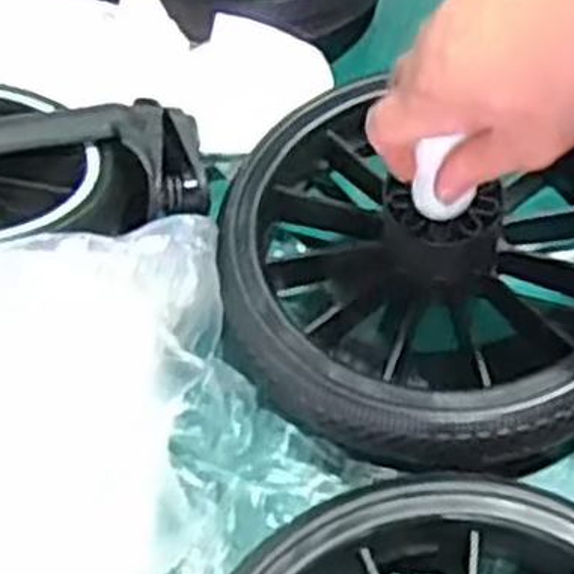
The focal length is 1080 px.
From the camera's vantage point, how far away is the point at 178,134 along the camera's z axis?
0.582 metres

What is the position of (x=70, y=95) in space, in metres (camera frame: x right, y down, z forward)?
(-0.131, -0.115, 0.651)

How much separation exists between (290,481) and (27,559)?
11.9 centimetres

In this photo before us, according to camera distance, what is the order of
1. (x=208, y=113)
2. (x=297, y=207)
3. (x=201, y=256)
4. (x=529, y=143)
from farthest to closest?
1. (x=208, y=113)
2. (x=297, y=207)
3. (x=201, y=256)
4. (x=529, y=143)

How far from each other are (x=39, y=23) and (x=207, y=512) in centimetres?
34.3

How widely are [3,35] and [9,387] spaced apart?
0.264 metres

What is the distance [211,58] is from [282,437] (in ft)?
0.779

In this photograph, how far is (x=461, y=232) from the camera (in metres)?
0.511

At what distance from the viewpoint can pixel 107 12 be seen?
0.633 m

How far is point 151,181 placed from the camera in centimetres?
55.4

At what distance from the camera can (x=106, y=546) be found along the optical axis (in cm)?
49.0

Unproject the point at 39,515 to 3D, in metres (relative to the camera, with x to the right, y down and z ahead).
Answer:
(-0.109, 0.101, 0.497)

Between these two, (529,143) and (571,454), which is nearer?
(529,143)

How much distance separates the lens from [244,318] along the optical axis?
1.700 feet

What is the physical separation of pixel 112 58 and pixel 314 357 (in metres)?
0.247

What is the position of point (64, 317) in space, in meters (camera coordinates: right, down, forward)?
(-0.105, 0.014, 0.519)

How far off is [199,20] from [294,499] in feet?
0.919

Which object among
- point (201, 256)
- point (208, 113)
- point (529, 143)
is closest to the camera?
point (529, 143)

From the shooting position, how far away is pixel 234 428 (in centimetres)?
49.2

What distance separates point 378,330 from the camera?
54.9 cm

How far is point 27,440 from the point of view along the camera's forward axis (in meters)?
0.509

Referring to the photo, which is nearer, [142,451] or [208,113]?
[142,451]
